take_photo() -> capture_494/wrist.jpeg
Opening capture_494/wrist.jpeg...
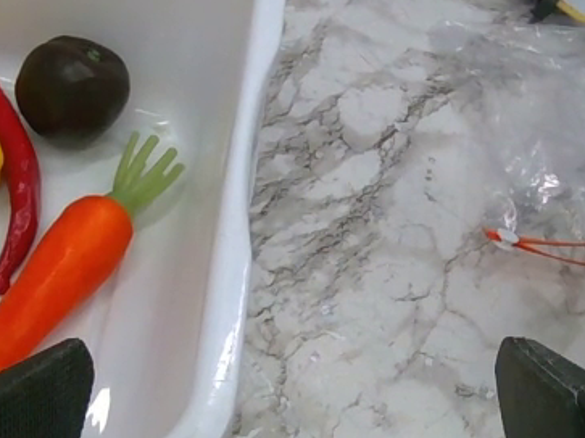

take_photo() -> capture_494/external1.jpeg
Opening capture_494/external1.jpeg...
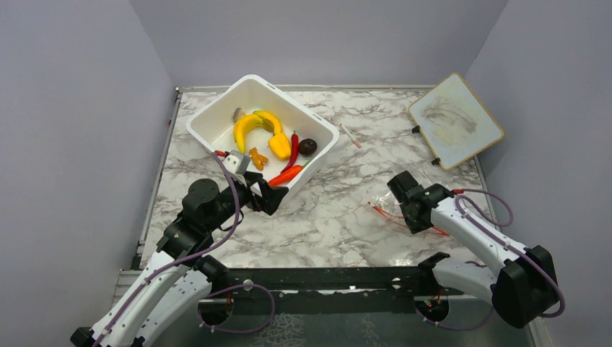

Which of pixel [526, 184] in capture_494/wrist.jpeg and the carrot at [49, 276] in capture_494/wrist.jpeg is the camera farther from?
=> Pixel [526, 184] in capture_494/wrist.jpeg.
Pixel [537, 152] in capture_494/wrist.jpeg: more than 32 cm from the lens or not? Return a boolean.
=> True
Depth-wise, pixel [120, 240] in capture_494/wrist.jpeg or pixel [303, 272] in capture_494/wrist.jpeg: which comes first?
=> Pixel [120, 240] in capture_494/wrist.jpeg.
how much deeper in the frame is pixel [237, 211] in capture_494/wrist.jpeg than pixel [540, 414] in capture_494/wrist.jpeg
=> 16.3 cm.
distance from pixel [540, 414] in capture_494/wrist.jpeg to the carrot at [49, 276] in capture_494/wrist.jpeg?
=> 29.9 cm.
